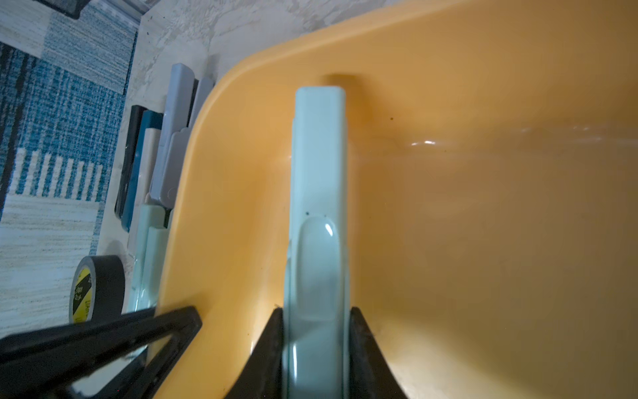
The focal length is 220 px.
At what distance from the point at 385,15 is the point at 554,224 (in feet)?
0.361

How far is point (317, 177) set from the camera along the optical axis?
93 millimetres

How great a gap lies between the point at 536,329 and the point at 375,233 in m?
0.079

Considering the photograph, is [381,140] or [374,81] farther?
[381,140]

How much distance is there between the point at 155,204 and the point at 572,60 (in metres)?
0.316

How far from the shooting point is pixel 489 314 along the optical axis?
106mm

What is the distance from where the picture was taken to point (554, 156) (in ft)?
0.328

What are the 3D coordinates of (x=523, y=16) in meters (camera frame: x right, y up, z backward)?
(0.066, 0.054, -0.071)

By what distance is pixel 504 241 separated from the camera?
10.6 centimetres

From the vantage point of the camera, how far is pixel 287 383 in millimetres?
78

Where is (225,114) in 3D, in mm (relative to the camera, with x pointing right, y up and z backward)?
(-57, 49, -141)

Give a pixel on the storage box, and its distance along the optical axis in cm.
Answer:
(483, 207), 11.1 cm

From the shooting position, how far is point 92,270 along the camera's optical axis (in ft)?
1.006

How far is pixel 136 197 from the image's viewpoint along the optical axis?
0.850ft

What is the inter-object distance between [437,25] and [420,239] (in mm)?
92

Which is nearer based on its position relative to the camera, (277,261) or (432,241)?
(432,241)

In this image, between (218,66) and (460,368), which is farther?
(218,66)

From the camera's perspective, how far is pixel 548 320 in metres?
0.096
